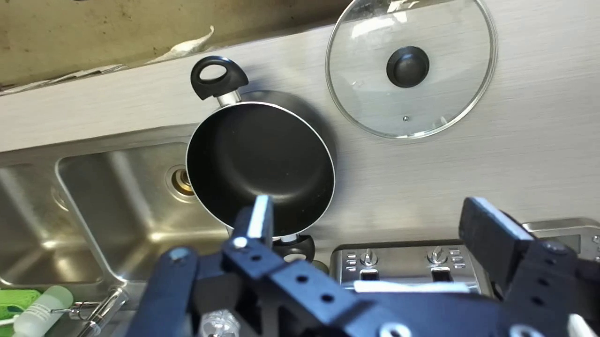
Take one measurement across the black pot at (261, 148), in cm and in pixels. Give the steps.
Physical span ≈ 25.4 cm
Opposite edges: (222, 222), (289, 94)
Apparent span = √((289 - 222)² + (222 - 94)²) = 144 px
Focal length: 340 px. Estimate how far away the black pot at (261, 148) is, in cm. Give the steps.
Depth = focal length × physical span / apparent span = 340 × 25.4 / 144 = 60.0 cm
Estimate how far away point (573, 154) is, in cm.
56.4
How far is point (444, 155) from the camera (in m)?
0.60
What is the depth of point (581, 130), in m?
0.54
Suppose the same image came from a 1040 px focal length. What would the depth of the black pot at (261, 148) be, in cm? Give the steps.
Depth = focal length × physical span / apparent span = 1040 × 25.4 / 144 = 183.4 cm
